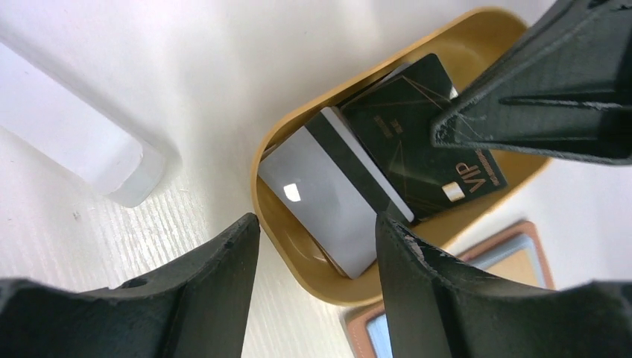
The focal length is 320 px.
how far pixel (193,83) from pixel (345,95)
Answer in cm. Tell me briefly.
A straight line from pixel (193,83) to pixel (345,95) would be 8.3 centimeters long.
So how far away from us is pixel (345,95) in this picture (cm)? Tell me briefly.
Pixel (345,95) lies at roughly 17.5 centimeters from the camera.
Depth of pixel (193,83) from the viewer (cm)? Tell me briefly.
The depth of pixel (193,83) is 17.5 centimeters.
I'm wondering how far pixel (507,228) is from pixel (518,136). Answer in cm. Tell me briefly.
The vector from pixel (518,136) to pixel (507,228) has a length of 11.3 centimeters.
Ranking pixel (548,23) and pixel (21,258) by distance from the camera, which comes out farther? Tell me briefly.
Of pixel (548,23) and pixel (21,258), the camera is farther from pixel (21,258).
